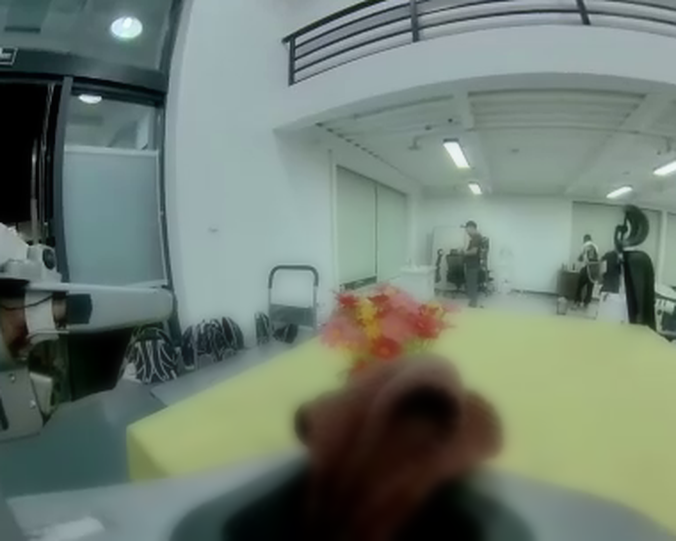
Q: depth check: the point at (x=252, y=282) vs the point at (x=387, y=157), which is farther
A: The point at (x=387, y=157) lies farther out.
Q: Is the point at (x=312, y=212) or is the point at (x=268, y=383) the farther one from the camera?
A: The point at (x=312, y=212) is the farther one.
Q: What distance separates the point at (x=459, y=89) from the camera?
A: Roughly 6.9 ft.
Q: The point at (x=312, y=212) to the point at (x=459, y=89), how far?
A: I get 7.3 ft.
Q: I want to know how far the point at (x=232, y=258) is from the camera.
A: Estimated at 8.7 ft.
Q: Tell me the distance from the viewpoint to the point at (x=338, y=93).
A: 8.1 ft from the camera.
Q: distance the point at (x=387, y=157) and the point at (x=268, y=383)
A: About 16.2 ft apart.
